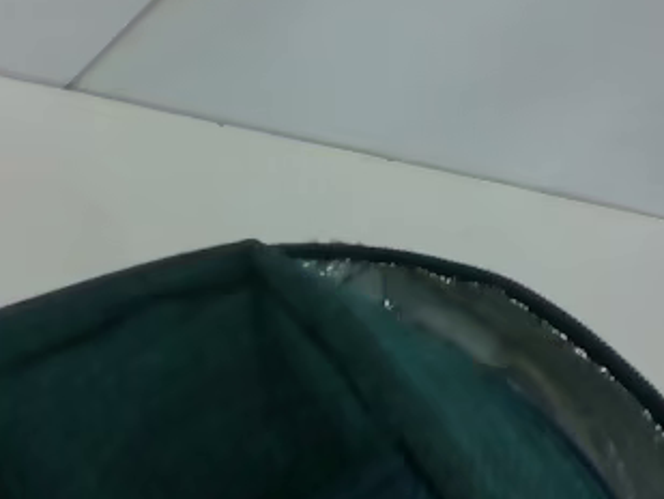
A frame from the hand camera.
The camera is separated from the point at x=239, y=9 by 0.511 m.
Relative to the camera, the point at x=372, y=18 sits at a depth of 0.554 m.
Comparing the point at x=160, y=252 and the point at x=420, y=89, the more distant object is the point at x=420, y=89.
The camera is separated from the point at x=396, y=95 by 0.625 m.
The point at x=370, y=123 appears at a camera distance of 0.641 m.
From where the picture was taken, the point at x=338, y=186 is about 0.642 m away.
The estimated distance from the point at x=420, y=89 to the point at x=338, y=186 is 0.061 m.
